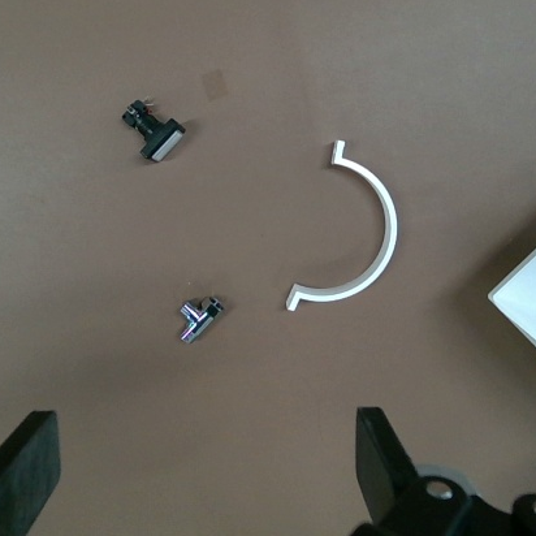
Where's the curved white plastic strip seen at <308, 294> relative to the claw, left or right?

right

Quick one: depth of the curved white plastic strip seen at <308, 294>? (Unit: centimeters)

56.3

